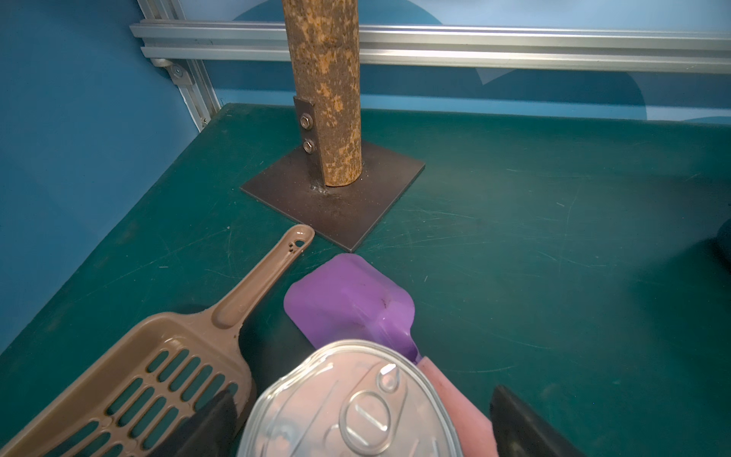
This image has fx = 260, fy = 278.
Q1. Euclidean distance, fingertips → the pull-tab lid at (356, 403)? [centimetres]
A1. 0.5

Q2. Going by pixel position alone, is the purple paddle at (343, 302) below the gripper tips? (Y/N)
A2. N

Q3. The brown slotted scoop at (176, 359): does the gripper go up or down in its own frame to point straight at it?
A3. down

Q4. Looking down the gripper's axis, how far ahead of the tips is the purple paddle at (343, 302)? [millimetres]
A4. 68

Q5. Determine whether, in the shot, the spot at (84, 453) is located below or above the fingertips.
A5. below

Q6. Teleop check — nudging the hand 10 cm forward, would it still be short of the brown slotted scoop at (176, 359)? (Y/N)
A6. N

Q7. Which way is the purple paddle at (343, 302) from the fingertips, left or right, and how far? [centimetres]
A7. 1.1 to the left

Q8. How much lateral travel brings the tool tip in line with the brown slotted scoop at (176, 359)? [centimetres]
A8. 11.5 to the left

